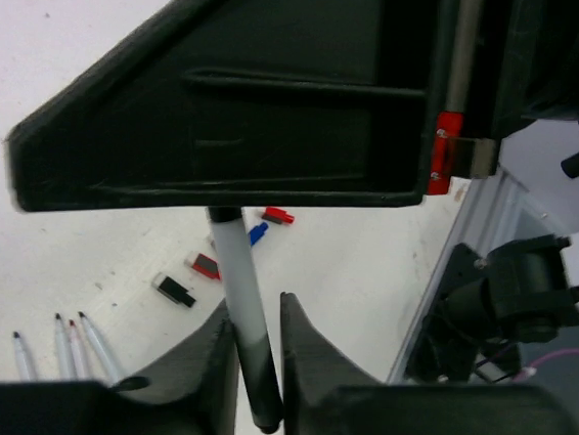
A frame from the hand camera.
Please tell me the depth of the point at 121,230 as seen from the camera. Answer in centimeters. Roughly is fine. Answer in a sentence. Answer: The camera is 35 cm from the point at 121,230.
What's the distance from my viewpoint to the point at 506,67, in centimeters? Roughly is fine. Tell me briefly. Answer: About 9 cm.
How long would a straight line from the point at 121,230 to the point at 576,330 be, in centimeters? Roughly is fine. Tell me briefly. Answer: Roughly 60 cm in a straight line.
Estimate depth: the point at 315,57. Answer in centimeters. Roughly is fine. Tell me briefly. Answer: Approximately 8 cm.
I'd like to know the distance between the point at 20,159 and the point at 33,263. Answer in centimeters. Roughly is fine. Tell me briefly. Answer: About 30 cm, straight-line.
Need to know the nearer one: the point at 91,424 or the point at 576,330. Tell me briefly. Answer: Should be the point at 91,424.
